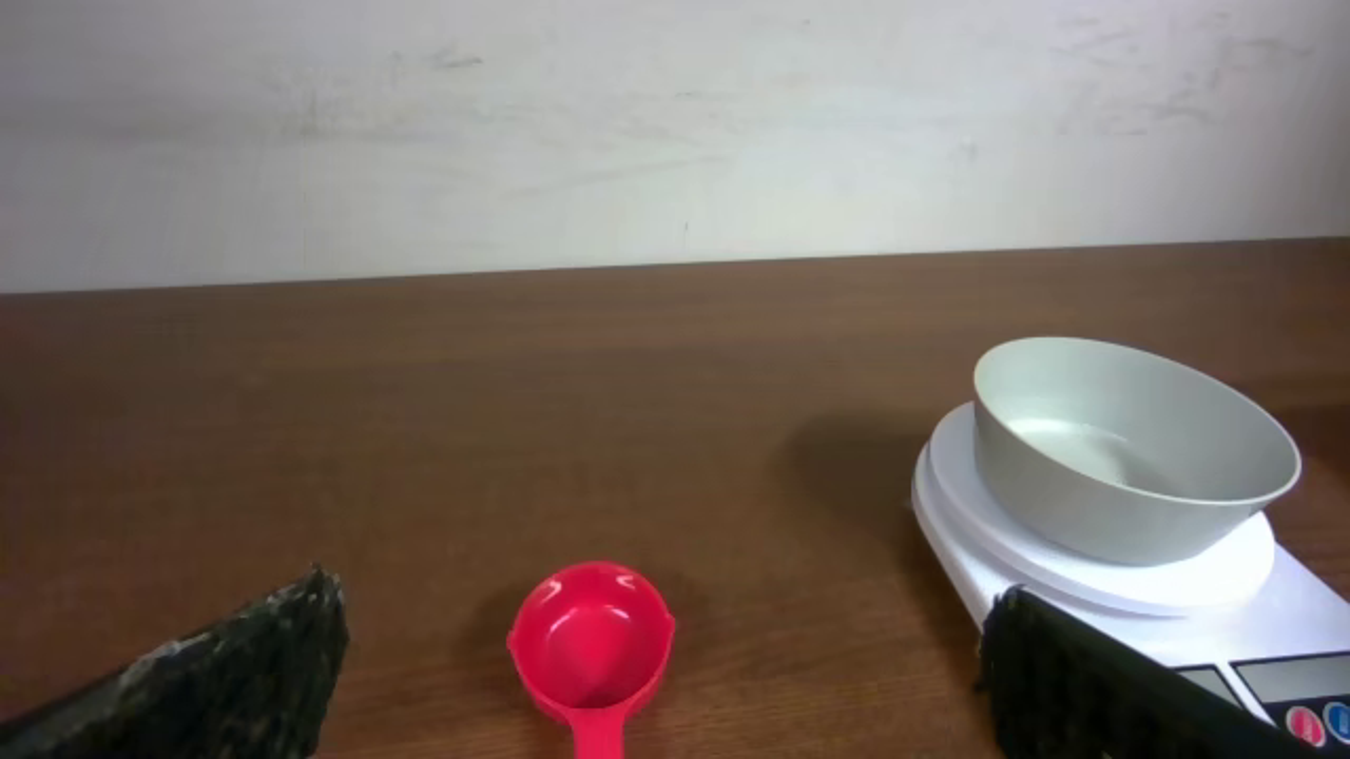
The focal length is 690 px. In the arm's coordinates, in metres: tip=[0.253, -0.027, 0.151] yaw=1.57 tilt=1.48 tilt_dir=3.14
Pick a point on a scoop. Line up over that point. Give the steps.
Scoop: pixel (593, 633)
Spot straight below the gripper: below the image
Gap right in the image ≈ -0.030 m
Gap up in the image ≈ 0.117 m
Image right, in the arm's axes = (cos(yaw), sin(yaw)) = (cos(1.57), sin(1.57)) = (0.001, 1.000)
Image up, in the arm's axes = (-sin(yaw), cos(yaw)) = (-1.000, 0.001)
Move = gap right * image right + gap up * image up = -0.030 * (0.001, 1.000) + 0.117 * (-1.000, 0.001) = (-0.117, -0.030) m
Goal = tip + move = (0.253, -0.027) + (-0.117, -0.030) = (0.136, -0.057) m
Length of the move = sqrt((-0.117)^2 + (-0.030)^2) = 0.121 m
Lined up before moving (within 0.02 m)? 0.121 >= 0.02, so no
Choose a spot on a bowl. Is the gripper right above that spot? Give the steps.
Bowl: pixel (1131, 456)
Spot straight below the gripper: below the image
Gap right in the image ≈ 0.220 m
Gap up in the image ≈ 0.195 m
Image right, in the arm's axes = (cos(yaw), sin(yaw)) = (cos(1.57), sin(1.57)) = (0.001, 1.000)
Image up, in the arm's axes = (-sin(yaw), cos(yaw)) = (-1.000, 0.001)
Move = gap right * image right + gap up * image up = 0.220 * (0.001, 1.000) + 0.195 * (-1.000, 0.001) = (-0.195, 0.220) m
Goal = tip + move = (0.253, -0.027) + (-0.195, 0.220) = (0.058, 0.193) m
Length of the move = sqrt((-0.195)^2 + 0.220^2) = 0.294 m
Lined up (within 0.02 m)? 0.294 >= 0.02, so no
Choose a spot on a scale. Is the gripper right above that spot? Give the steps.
Scale: pixel (1230, 614)
Spot straight below the gripper: below the image
Gap right in the image ≈ 0.225 m
Gap up in the image ≈ 0.120 m
Image right, in the arm's axes = (cos(yaw), sin(yaw)) = (cos(1.57), sin(1.57)) = (0.001, 1.000)
Image up, in the arm's axes = (-sin(yaw), cos(yaw)) = (-1.000, 0.001)
Move = gap right * image right + gap up * image up = 0.225 * (0.001, 1.000) + 0.120 * (-1.000, 0.001) = (-0.120, 0.225) m
Goal = tip + move = (0.253, -0.027) + (-0.120, 0.225) = (0.133, 0.198) m
Length of the move = sqrt((-0.120)^2 + 0.225^2) = 0.255 m
Lined up (within 0.02 m)? 0.255 >= 0.02, so no
